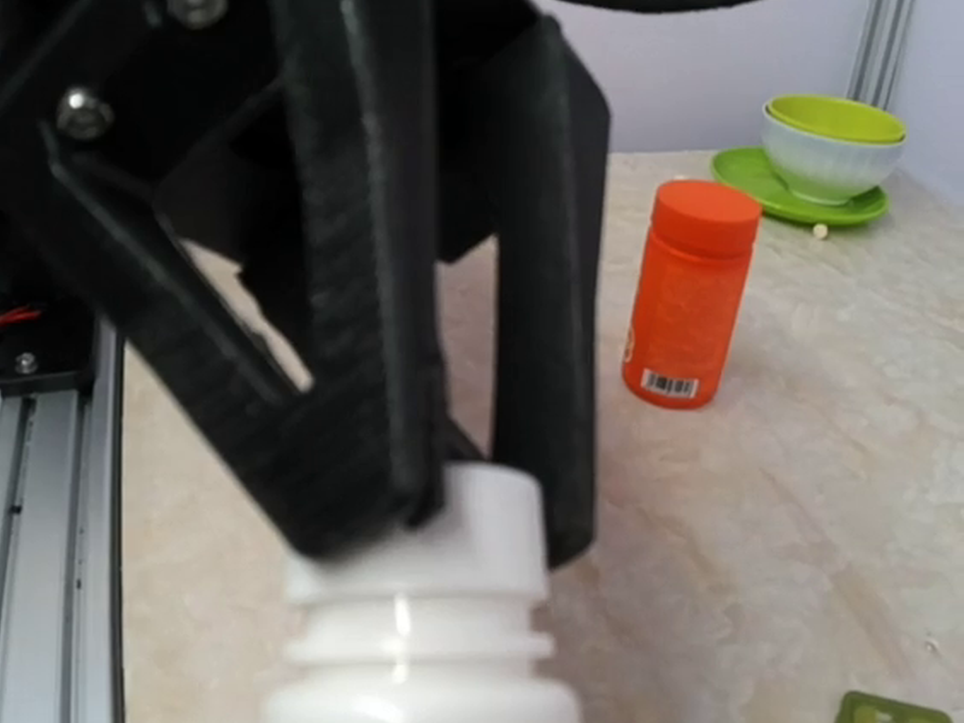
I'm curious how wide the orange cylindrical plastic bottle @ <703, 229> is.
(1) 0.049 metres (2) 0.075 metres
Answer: (1) 0.049 metres
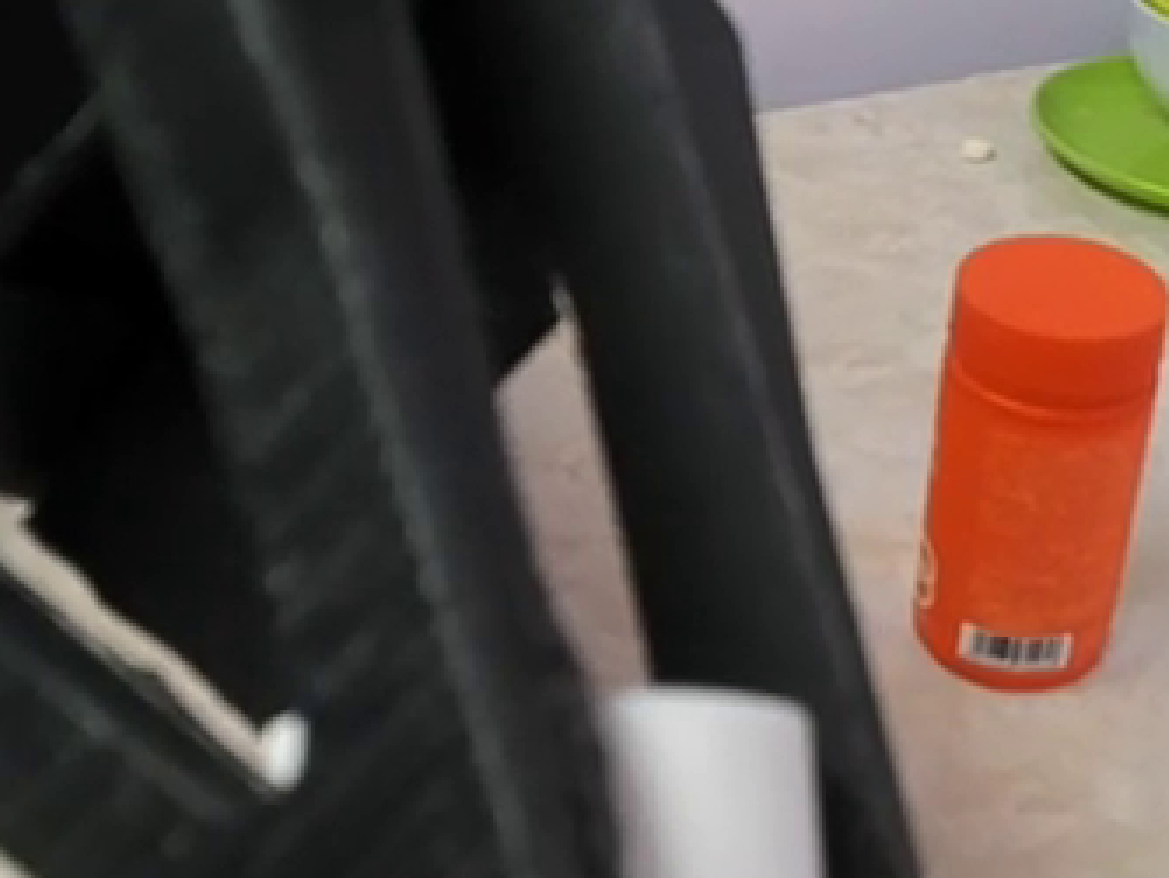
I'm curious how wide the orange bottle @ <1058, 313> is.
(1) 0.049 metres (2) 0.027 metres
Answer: (1) 0.049 metres
